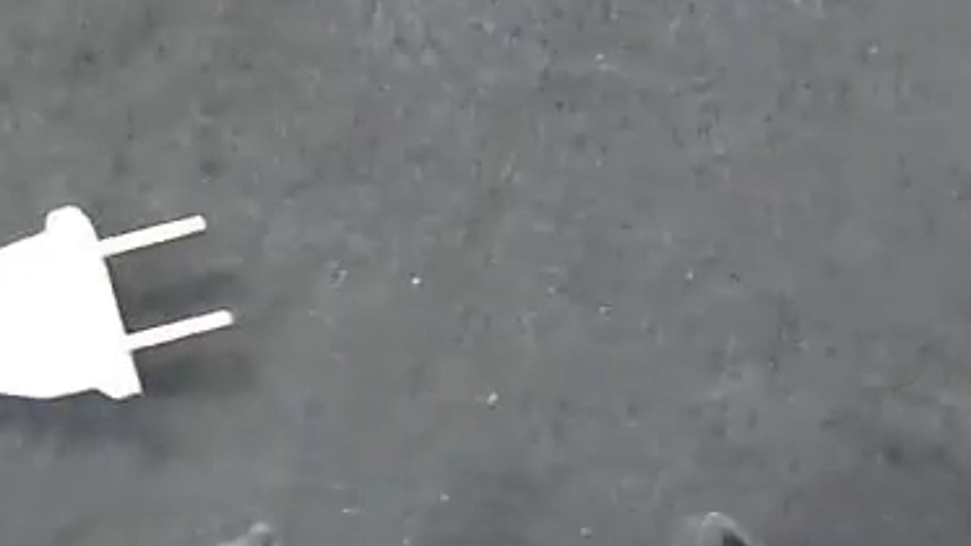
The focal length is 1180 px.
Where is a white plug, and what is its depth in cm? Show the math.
Location: (29, 326)
Edge pixels: (17, 243), (26, 396)
Size in the image = sqrt((26 - 17)**2 + (396 - 243)**2) = 153 px
True size ~ 2.1 cm
Distance = focal length * true size / size in the image = 1180 * 2.1 / 153 = 16.2 cm
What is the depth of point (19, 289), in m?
0.16
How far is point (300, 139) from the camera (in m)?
0.17
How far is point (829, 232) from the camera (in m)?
0.17
